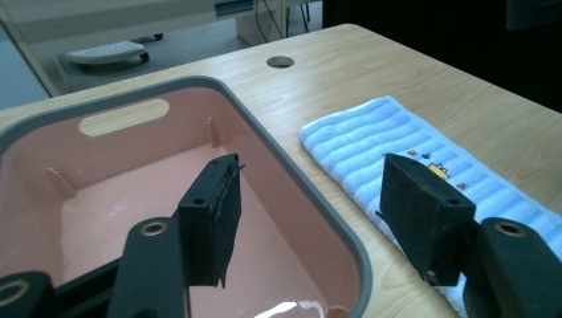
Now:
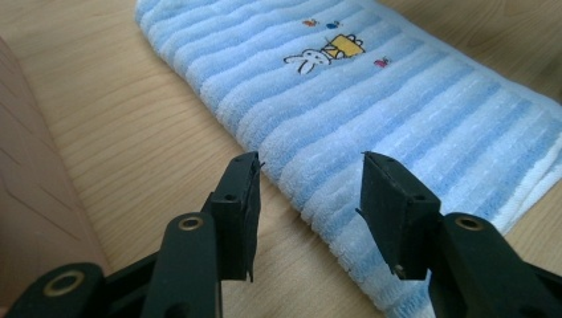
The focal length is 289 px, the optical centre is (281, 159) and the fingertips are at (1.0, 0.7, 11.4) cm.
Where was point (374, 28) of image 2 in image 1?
[453, 161]
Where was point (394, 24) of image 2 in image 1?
[466, 160]
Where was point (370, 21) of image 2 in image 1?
[450, 156]
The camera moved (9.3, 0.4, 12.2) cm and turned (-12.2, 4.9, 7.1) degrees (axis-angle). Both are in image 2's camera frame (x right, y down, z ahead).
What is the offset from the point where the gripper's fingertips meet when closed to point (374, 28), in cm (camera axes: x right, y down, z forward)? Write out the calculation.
Same point in image 1: (453, 161)
Lens distortion: small
Without the rotation = (453, 161) rotated by (12.2, -4.9, -7.1) degrees = (421, 80)
Shift in y = 80 − 28 = 52 px
Pixels from centre = 80 − 159 = -79 px
Depth = (focal length × move down − pixels from centre × move ahead) / shift = (289 × 0.4 − (-79) × 12.2) / 52 = (115.6 − (-963.8)) / 52 = 1079.4 / 52 = 20.8 cm
Right of the camera = (x − centre x) × depth / focal length = (374 − 281) × 20.8 / 289 = 6.7 cm
Down from the camera = (y − centre y) × depth / focal length = (28 − 159) × 20.8 / 289 = -9.4 cm
From the fingertips = (right, down, depth) − fingertips = (6.7, -9.4, 20.8) − (1.0, 0.7, 11.4) = (5.7, -10.1, 9.4) cm
Between the fingers? no
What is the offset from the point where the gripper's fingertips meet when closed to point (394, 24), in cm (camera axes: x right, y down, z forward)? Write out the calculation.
Same point in image 1: (466, 160)
Lens distortion: small
Without the rotation = (466, 160) rotated by (12.2, -4.9, -7.1) degrees = (433, 78)
Shift in y = 78 − 24 = 54 px
Pixels from centre = 78 − 159 = -81 px
Depth = (focal length × move down − pixels from centre × move ahead) / shift = (289 × 0.4 − (-81) × 12.2) / 54 = (115.6 − (-988.2)) / 54 = 1103.8 / 54 = 20.4 cm
Right of the camera = (x − centre x) × depth / focal length = (394 − 281) × 20.4 / 289 = 8.0 cm
Down from the camera = (y − centre y) × depth / focal length = (24 − 159) × 20.4 / 289 = -9.5 cm
From the fingertips = (right, down, depth) − fingertips = (8.0, -9.5, 20.4) − (1.0, 0.7, 11.4) = (7.0, -10.2, 9.0) cm
Between the fingers? no
